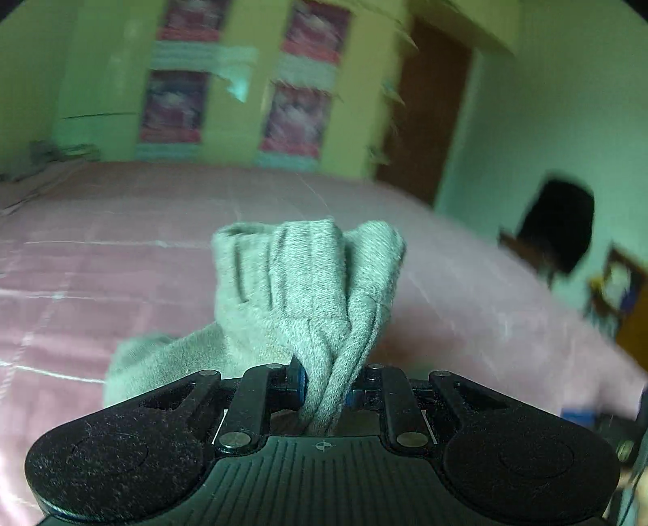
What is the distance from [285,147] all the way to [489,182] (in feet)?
5.715

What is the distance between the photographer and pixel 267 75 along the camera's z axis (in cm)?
138.4

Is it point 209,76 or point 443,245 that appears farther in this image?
point 209,76

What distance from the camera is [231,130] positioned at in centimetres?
149.5

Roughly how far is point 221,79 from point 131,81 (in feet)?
1.689

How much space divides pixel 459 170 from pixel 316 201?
2.164 metres

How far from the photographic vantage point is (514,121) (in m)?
1.928

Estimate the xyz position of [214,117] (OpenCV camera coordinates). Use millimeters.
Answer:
(-601, -893, 1420)

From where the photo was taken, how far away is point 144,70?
1.102 meters

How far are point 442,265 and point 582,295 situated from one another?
1755mm

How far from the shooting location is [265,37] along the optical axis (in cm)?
124.4

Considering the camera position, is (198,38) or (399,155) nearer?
(198,38)

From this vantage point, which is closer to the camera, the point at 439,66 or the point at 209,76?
the point at 209,76

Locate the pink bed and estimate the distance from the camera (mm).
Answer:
(122, 263), 436 mm

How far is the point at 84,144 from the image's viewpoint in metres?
1.169

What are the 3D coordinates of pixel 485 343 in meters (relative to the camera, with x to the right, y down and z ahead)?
(0.276, 0.110, 0.461)

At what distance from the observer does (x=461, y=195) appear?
2496 millimetres

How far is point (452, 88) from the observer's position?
2140mm
